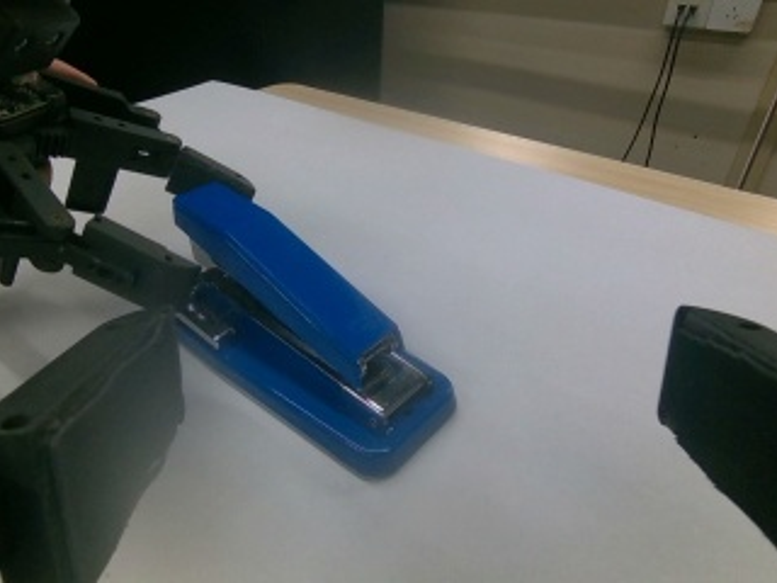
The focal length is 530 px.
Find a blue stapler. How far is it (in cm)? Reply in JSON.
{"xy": [282, 324], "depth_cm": 20.5}
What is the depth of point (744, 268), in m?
0.270
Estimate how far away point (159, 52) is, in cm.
82.3
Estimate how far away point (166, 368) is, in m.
0.082
